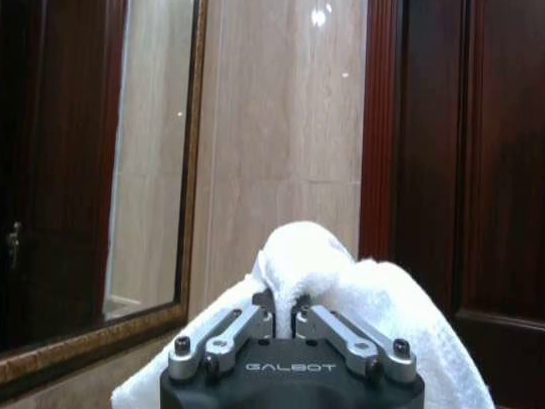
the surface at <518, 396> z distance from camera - 67.0 centimetres
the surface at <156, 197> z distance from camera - 93.5 centimetres
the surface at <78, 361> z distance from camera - 50.0 centimetres
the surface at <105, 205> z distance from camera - 100.4 centimetres
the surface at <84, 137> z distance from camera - 119.4 centimetres
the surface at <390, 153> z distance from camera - 67.3 centimetres
